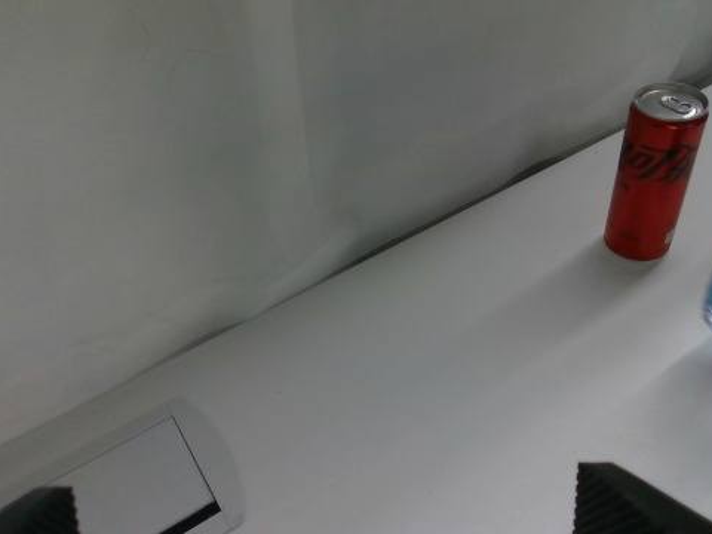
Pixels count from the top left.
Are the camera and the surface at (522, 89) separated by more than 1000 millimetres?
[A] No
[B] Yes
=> A
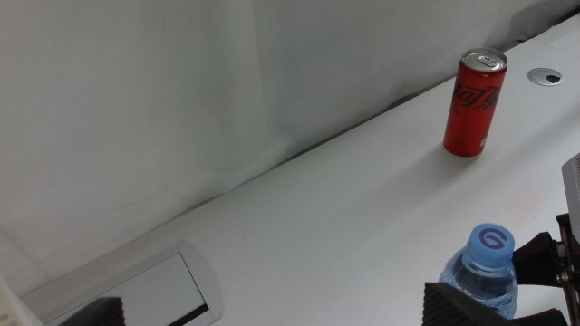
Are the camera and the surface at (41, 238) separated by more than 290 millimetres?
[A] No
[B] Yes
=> B
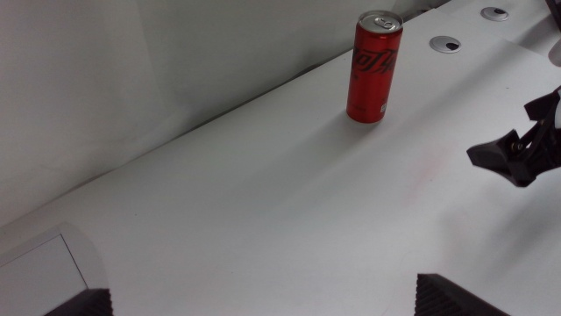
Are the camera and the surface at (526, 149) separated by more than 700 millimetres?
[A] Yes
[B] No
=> B
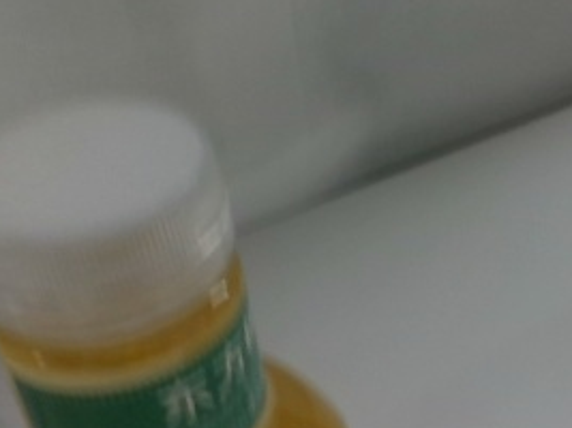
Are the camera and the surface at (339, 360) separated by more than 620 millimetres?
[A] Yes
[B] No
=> B
